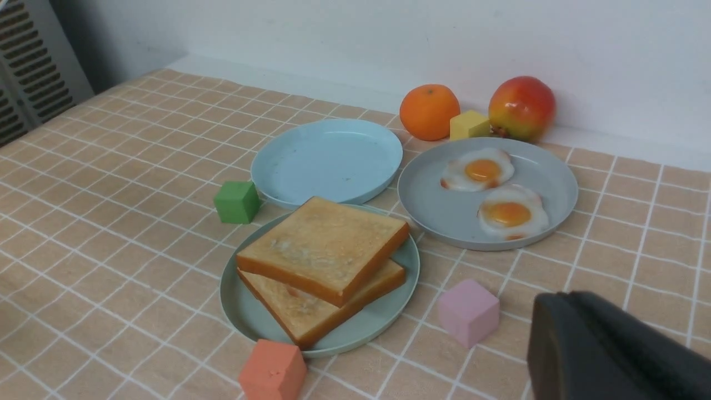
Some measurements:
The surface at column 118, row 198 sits 25 inches from the camera.
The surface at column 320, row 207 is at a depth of 20 inches.
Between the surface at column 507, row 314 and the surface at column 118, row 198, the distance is 19 inches.
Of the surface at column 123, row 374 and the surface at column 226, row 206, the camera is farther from the surface at column 226, row 206.
